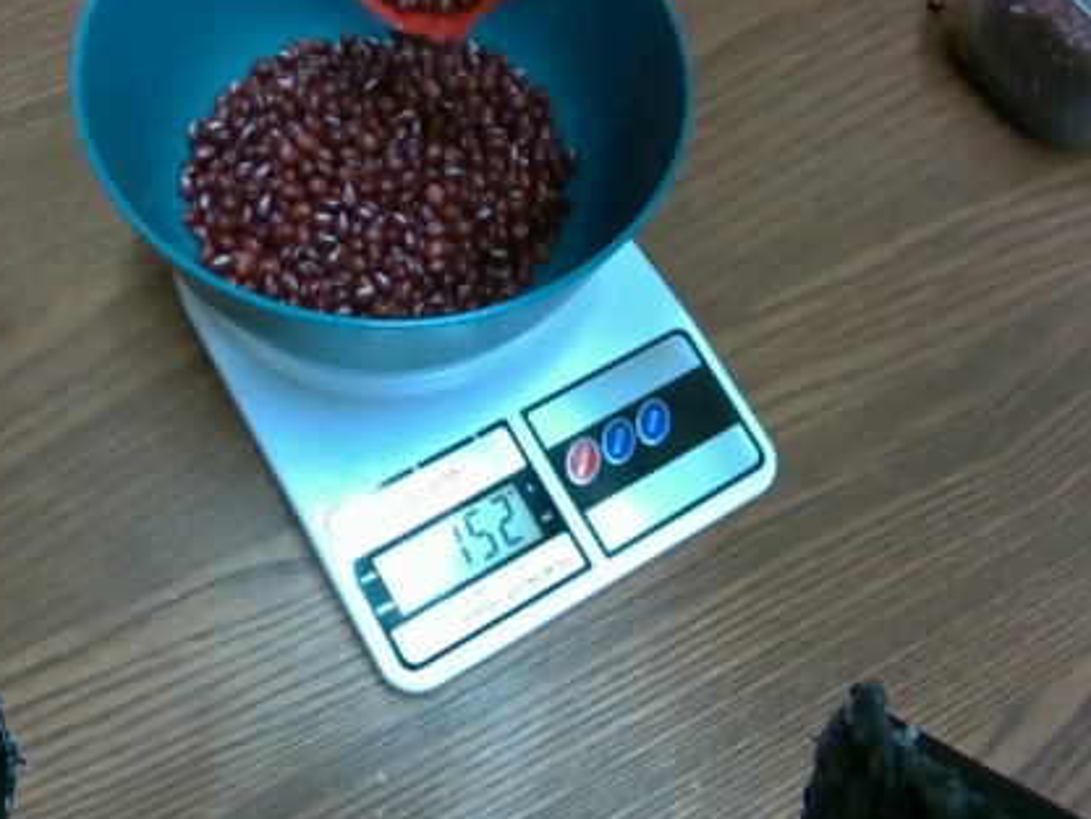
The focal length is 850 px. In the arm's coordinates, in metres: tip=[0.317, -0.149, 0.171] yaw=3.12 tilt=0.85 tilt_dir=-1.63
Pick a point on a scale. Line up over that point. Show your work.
Scale: at (634, 532)
Spot straight below the gripper: (390, 778)
Error right in the image ≈ 0.076 m
Error up in the image ≈ 0.076 m
Image right, in the arm's axes = (cos(yaw), sin(yaw)) = (cos(3.12), sin(3.12)) = (-1.000, 0.022)
Image up, in the arm's axes = (-sin(yaw), cos(yaw)) = (-0.022, -1.000)
Move = error right × image right + error up × image up = 0.076 × (-1.000, 0.022) + 0.076 × (-0.022, -1.000) = (-0.078, -0.074) m
New position = tip + move = (0.317, -0.149) + (-0.078, -0.074) = (0.239, -0.223) m
Length of the move = √((-0.078)² + (-0.074)²) = 0.108 m
Lined up to begin with (within 0.02 m)? 0.108 ≥ 0.02, so no
